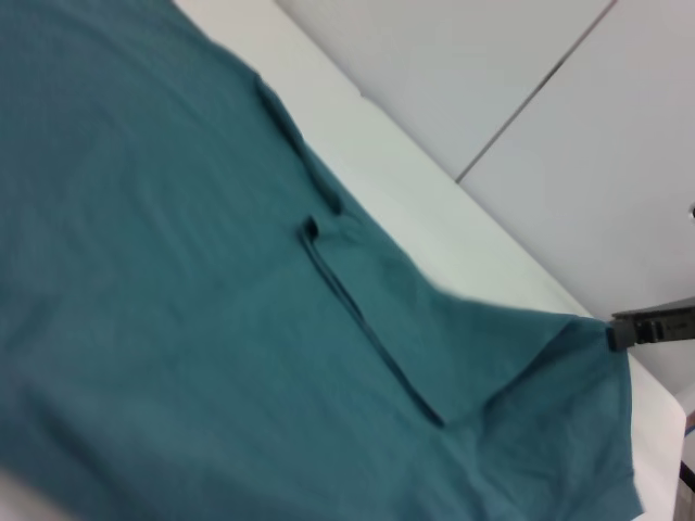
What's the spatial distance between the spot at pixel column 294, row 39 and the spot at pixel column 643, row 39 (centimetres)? 46.1 centimetres
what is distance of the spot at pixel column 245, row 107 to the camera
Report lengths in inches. 24.9 inches
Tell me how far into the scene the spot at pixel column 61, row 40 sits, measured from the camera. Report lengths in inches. 19.7 inches
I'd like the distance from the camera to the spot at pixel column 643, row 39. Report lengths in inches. 31.8 inches
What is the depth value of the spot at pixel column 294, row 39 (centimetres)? 96.0 centimetres
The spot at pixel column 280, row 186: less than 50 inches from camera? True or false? true
